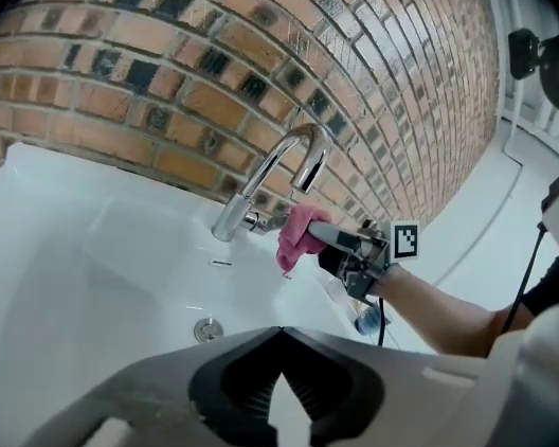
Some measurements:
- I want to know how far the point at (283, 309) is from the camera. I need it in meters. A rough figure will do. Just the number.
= 0.36
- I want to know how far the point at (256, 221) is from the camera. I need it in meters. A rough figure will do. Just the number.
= 0.33
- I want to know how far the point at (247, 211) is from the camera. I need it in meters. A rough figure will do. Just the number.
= 0.30
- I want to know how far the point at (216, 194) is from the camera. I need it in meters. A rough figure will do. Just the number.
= 0.34
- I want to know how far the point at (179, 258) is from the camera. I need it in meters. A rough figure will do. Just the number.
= 0.26
